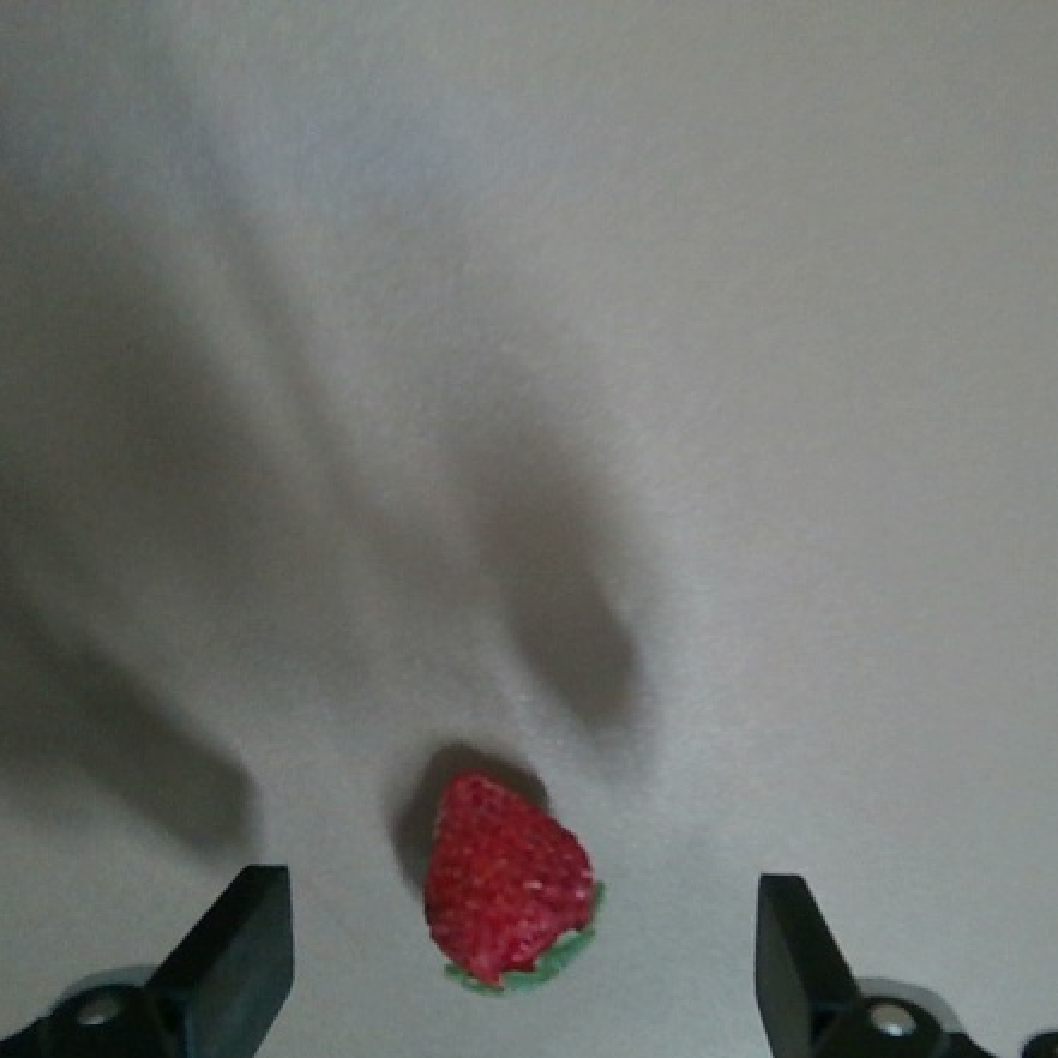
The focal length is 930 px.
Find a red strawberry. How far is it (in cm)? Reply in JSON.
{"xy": [509, 876], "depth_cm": 15.2}
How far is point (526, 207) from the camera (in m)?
0.137
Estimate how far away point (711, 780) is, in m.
0.183
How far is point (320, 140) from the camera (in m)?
0.126
